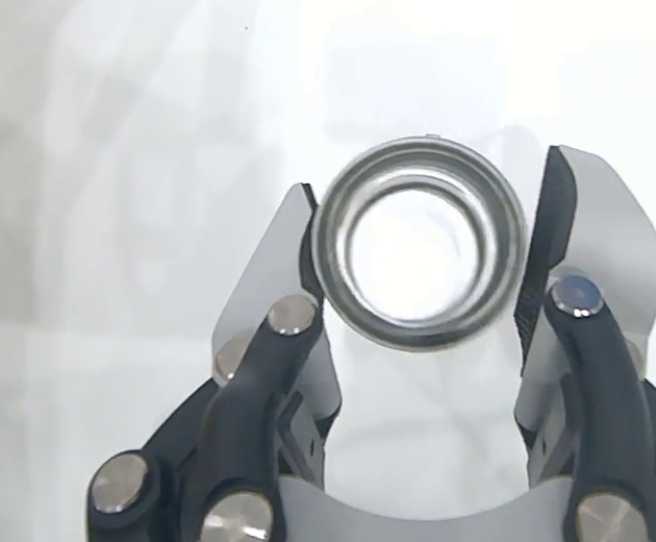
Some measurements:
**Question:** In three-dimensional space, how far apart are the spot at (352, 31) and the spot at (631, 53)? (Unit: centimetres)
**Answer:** 10.6 centimetres.

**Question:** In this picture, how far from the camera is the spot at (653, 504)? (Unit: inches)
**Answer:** 2.4 inches.

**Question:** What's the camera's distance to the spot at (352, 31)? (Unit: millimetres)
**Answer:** 184 millimetres.

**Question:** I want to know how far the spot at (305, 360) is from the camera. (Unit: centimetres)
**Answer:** 8.8 centimetres.

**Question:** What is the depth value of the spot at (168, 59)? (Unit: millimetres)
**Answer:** 212 millimetres.

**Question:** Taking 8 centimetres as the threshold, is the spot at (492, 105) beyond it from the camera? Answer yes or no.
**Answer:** Yes.

